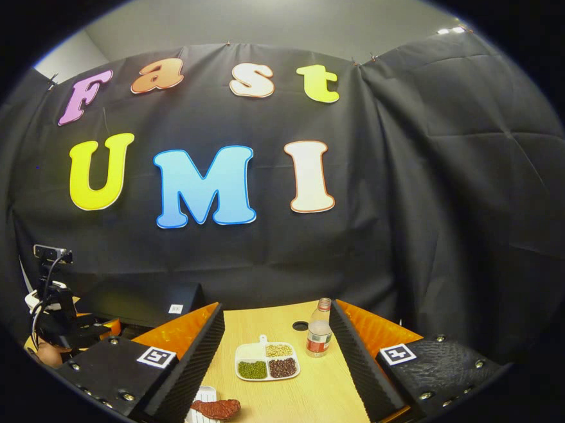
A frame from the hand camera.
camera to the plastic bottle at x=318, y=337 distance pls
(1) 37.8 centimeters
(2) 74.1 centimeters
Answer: 1
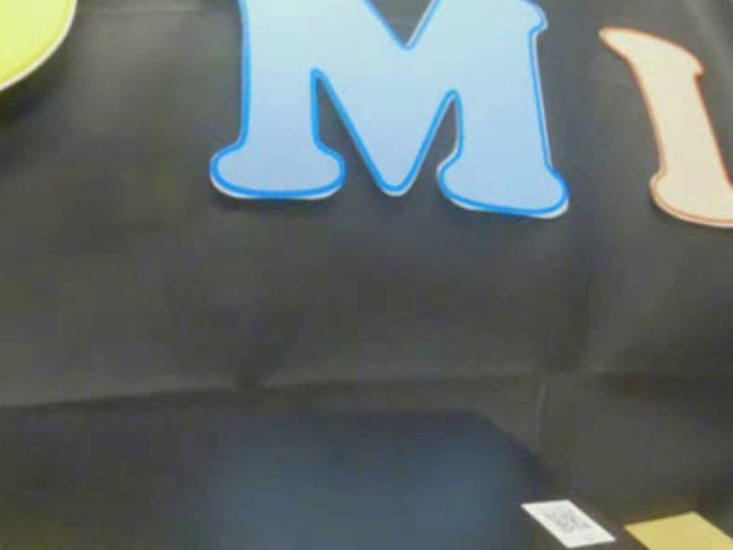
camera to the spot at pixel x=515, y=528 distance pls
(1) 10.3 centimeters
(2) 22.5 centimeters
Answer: 2
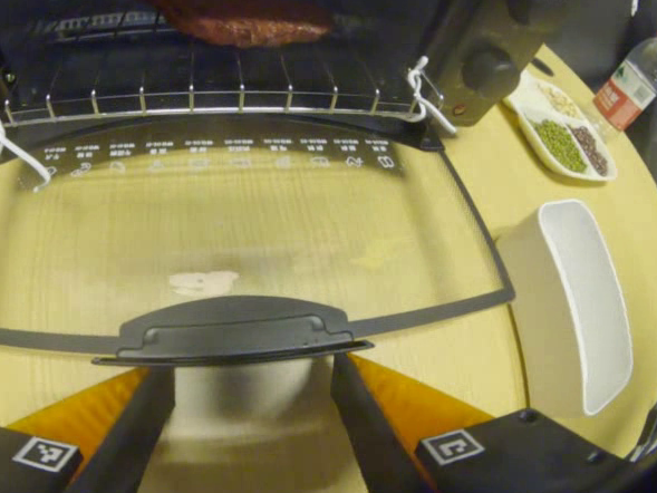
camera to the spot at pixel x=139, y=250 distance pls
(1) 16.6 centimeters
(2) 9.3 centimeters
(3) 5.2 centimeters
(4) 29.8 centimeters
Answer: 1
